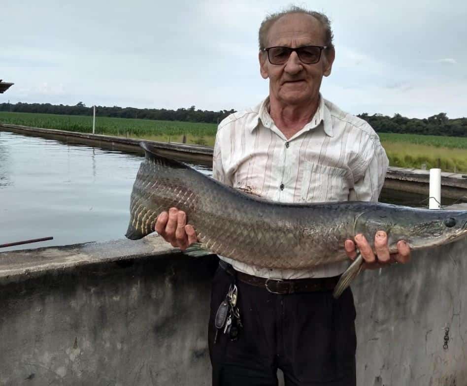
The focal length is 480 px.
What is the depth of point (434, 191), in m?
3.750
